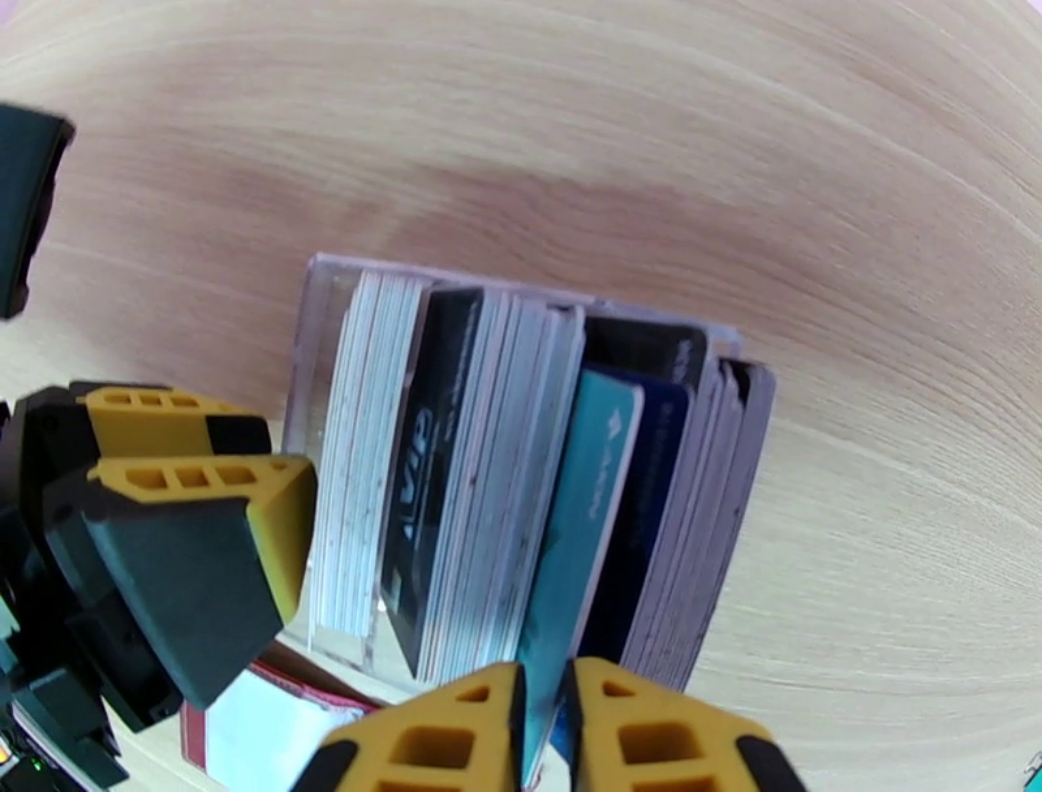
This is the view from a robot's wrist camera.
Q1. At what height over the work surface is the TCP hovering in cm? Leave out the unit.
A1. 8.3

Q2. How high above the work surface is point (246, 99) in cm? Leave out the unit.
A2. 0.0

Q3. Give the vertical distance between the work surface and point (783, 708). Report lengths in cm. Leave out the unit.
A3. 0.0

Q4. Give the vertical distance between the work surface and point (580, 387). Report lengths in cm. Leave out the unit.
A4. 6.5

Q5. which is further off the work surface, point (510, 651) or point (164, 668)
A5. point (164, 668)

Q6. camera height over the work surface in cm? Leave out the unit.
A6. 16.8

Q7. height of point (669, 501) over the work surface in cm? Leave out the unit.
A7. 7.9

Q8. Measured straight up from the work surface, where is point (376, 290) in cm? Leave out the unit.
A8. 5.8

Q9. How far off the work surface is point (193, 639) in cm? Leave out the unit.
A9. 8.5

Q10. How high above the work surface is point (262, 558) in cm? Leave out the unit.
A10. 7.1

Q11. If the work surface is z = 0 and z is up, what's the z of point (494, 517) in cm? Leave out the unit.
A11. 6.7

